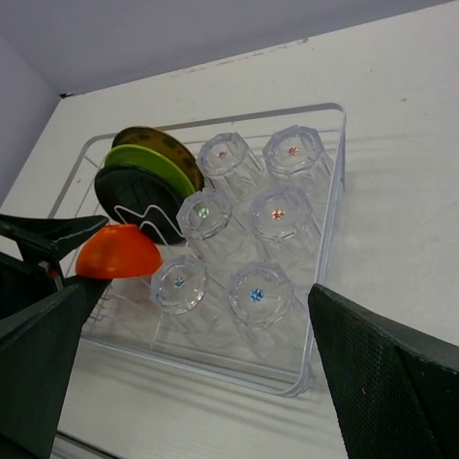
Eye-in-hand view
[request] what side of the gripper is the black plate at pixel (134, 199) on, horizontally speaking, in this image?
[reply] Left
[request] Hey, if I nudge the gripper 10cm forward, are the fingertips going to end up short of the green plate at pixel (156, 167)? Reply YES or NO.
[reply] YES
[request] Horizontally speaking, does the green plate at pixel (156, 167) need to move left or right to be in the middle of the image?
[reply] Right
[request] If the gripper moves 10cm forward, will its fingertips overshoot the black plate at pixel (134, 199)? Reply YES or NO.
[reply] NO
